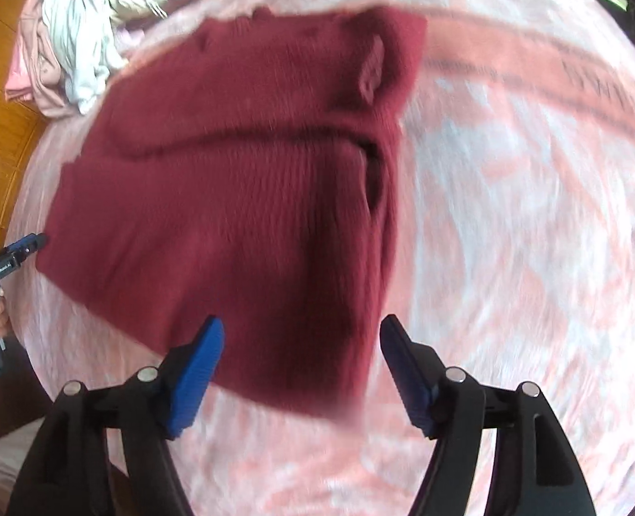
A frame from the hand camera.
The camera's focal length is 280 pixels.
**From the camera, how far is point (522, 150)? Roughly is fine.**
16 cm or so.

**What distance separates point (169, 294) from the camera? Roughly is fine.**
Roughly 20 cm from the viewpoint.

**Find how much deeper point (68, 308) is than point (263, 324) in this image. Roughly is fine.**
The gap is 9 cm.

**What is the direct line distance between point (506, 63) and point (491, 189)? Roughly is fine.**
Just about 15 cm.

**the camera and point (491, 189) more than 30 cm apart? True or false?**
false

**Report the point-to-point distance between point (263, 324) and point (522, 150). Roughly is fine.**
Roughly 23 cm.

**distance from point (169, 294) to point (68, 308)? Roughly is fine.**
Best guess: 23 cm.

